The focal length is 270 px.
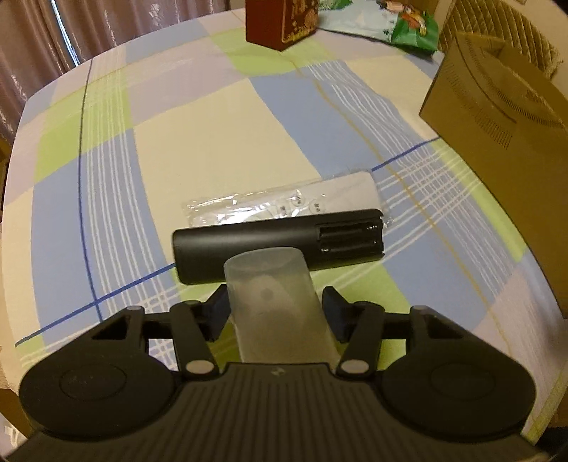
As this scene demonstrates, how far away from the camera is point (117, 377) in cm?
5.0

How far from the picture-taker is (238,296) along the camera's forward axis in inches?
5.21

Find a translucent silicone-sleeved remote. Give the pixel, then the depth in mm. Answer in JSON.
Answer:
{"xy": [273, 295], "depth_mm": 131}

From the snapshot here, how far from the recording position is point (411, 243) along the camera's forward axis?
0.203 meters

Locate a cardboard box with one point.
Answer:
[497, 120]

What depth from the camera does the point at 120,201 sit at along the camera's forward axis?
0.685 feet

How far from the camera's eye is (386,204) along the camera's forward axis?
0.718 feet

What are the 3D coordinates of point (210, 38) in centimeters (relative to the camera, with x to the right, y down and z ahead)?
(-11.0, -30.3, 33.8)

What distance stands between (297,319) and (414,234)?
5.56 inches

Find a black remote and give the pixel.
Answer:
(277,245)

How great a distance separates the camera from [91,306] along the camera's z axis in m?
0.168

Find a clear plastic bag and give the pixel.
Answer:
(284, 202)

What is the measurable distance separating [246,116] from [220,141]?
4.3 centimetres

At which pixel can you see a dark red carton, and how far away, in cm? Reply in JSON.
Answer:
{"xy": [280, 21], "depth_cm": 27.8}

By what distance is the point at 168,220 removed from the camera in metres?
0.203

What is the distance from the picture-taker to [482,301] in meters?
0.179

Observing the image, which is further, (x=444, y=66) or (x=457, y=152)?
(x=457, y=152)

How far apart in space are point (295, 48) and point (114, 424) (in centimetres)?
42.6

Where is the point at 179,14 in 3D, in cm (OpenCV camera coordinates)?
(-48.9, -104.9, 92.7)

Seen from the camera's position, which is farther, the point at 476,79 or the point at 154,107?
the point at 154,107

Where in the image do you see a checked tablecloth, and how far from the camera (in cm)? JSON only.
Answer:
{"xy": [199, 117], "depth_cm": 25.4}

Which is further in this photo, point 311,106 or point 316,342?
point 311,106

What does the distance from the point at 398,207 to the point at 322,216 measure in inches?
3.27
